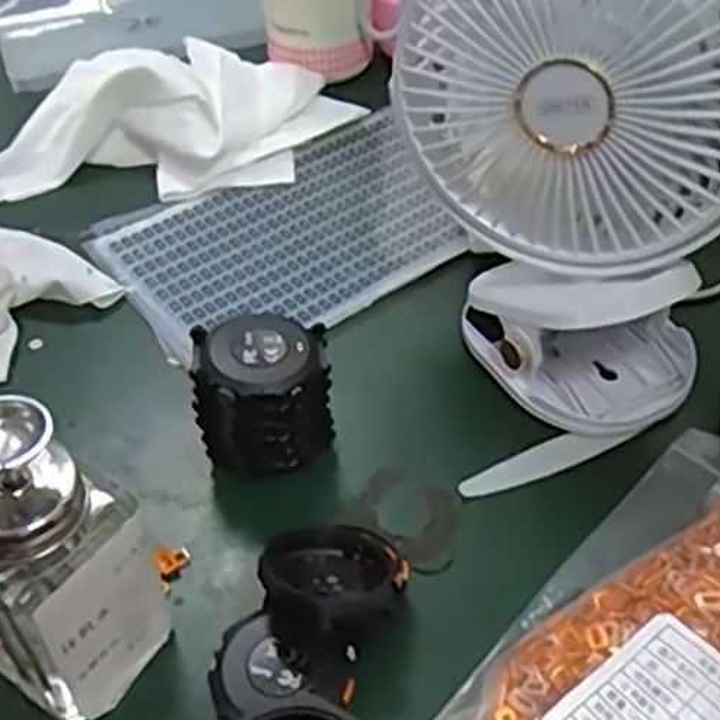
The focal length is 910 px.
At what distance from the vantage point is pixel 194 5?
732 millimetres

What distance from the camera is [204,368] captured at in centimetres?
34.9

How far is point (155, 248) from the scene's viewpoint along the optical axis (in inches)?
18.72

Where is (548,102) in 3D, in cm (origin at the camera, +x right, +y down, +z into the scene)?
(7.3, -9.9, 35.0)

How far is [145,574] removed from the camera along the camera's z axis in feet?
0.972

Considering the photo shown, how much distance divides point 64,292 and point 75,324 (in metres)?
0.017

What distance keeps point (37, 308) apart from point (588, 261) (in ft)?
0.871

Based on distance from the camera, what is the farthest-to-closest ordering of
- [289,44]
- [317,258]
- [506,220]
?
[289,44], [317,258], [506,220]

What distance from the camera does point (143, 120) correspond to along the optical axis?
1.727ft

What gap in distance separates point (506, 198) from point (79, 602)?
0.784 feet

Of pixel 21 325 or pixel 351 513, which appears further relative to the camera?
pixel 21 325

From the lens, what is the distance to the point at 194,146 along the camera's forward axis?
500 mm

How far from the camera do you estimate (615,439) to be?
0.398 m

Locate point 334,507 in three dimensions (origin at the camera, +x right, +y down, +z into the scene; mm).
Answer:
(-11, 61, 374)

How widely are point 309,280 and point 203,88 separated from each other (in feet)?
0.460

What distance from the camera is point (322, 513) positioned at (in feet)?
1.214

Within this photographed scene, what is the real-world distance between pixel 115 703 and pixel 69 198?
1.043 feet

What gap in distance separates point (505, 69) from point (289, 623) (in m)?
0.230

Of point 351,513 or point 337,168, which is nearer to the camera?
point 351,513

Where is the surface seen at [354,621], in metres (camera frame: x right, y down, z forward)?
(-0.002, 0.094, 0.329)

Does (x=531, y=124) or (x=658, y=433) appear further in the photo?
(x=658, y=433)

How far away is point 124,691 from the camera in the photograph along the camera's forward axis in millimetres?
314

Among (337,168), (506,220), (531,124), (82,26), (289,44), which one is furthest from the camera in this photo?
(82,26)
